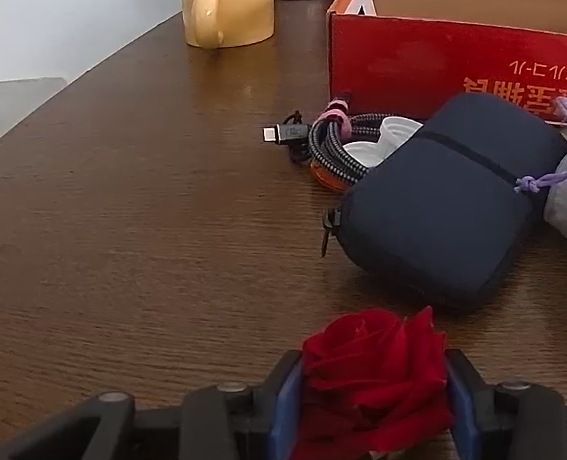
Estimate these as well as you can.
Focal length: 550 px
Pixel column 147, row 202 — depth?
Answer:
11.6 inches
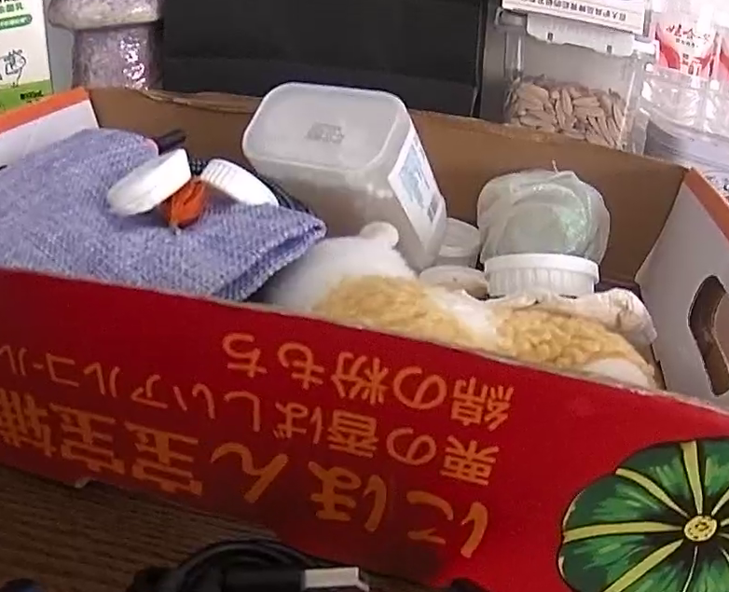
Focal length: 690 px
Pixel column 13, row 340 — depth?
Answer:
6.1 inches
